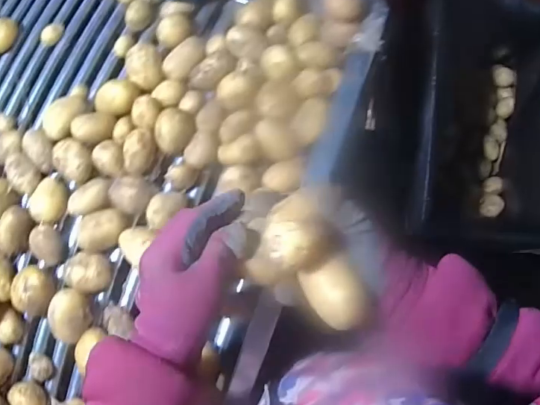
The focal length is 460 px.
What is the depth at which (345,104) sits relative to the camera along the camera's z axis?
0.491 m

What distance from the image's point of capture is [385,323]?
37.4cm

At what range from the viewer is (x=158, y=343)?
1.072 ft

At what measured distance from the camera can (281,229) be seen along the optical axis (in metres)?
0.346

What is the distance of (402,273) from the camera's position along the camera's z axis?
0.374 meters

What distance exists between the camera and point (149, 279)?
342 millimetres

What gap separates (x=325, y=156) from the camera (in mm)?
480

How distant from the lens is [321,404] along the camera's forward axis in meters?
0.274
